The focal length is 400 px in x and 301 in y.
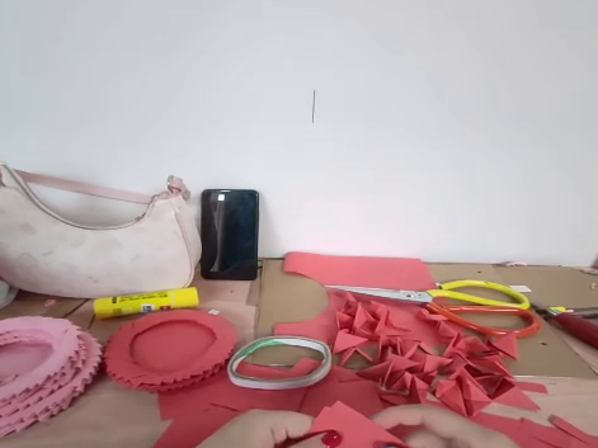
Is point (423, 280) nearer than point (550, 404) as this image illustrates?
No

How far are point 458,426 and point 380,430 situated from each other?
4.9 cm

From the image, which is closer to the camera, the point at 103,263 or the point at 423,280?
the point at 103,263

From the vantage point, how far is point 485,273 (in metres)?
0.57

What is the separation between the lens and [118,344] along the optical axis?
14.97 inches

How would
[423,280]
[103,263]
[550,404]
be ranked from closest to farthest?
[550,404] < [103,263] < [423,280]

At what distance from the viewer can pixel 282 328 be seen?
16.68 inches

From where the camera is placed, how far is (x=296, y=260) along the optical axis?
56.3 centimetres

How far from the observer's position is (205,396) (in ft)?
1.09

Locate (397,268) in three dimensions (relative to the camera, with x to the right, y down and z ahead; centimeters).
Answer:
(13.3, 8.2, 55.1)

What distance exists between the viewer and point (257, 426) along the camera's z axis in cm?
23.8

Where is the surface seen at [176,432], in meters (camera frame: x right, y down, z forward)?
(-0.096, 0.217, 0.295)

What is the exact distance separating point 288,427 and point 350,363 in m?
0.14

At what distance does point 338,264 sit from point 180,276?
0.699 ft

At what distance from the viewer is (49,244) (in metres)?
0.45

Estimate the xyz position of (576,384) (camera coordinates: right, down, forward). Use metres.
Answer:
(0.249, 0.195, 0.368)

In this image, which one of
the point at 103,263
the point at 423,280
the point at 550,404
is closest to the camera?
the point at 550,404

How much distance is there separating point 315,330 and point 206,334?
0.377ft

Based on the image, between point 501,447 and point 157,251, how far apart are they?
0.38 meters

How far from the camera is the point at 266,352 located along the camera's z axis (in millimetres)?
393

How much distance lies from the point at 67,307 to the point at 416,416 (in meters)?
0.41

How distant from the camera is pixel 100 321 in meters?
0.44
